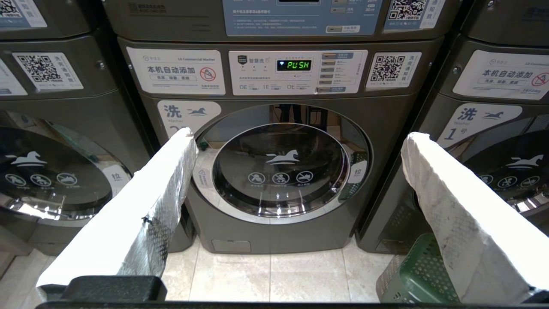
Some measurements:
- Compared with the green basket at x=418, y=274, is the washer at x=279, y=172 closer to the camera? Return a boolean.
= True
- So how far away from us is the surface at x=420, y=86 in this picture in mm? Leave out the unit.
= 663
- How much is the distance from the washer at x=279, y=172 to the green basket at x=418, y=274 in mm? Leave out the unit.
= 749
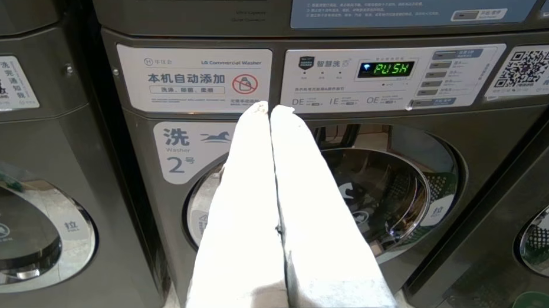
- Compared with the surface at x=35, y=304, is the surface at x=438, y=105 closer to the camera? Return a boolean.
= True
- So how far away from us is the surface at x=319, y=25 in this picture in mm? Leave out the unit.
= 442
- How much is the distance from the surface at x=470, y=181 to the surface at x=35, y=304 in mm? Leave out the unit.
= 1060
